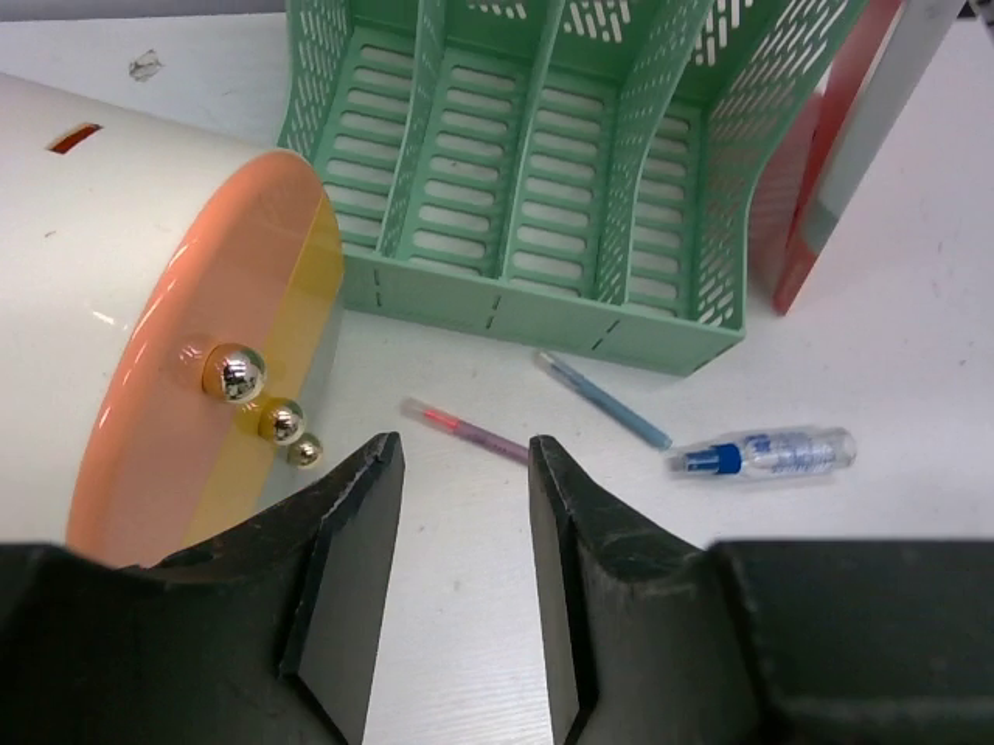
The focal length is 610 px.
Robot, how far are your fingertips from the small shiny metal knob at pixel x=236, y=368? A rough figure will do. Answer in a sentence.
The straight-line distance between the gripper tips and the small shiny metal knob at pixel x=236, y=368 is 11 centimetres.

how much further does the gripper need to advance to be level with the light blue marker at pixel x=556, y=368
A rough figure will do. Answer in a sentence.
Looking down the gripper's axis, the fingertips are behind the light blue marker by 22 centimetres.

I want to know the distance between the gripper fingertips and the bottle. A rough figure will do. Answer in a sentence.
Measured at the fingertips, my distance to the bottle is 38 centimetres.

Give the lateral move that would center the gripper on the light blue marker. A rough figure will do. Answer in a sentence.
I need to move sideways to line up with the light blue marker, and the move is 6 centimetres to the right.

